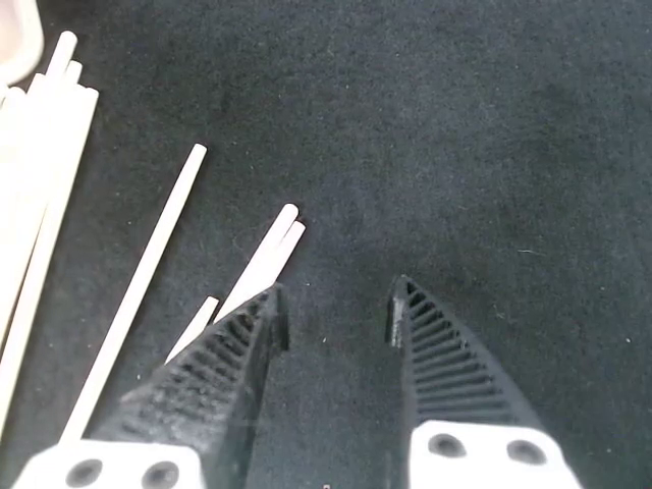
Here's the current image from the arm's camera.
Query: does the spot at (210,349) exceed 6 centimetres in distance from the camera
Result: Yes
Query: does the spot at (285,427) exceed 22 centimetres in distance from the camera
Result: No
Query: does the spot at (320,185) exceed 8.1 centimetres in distance from the camera
Result: Yes
Query: does the spot at (168,333) exceed 13 centimetres in distance from the camera
Result: Yes
Query: does the spot at (116,222) exceed 10 centimetres in distance from the camera
Result: Yes
Query: does the spot at (442,447) exceed 19 centimetres in distance from the camera
Result: No
Query: Where along the depth axis is the spot at (306,302), counting from the camera? Round it.
Result: 16 centimetres
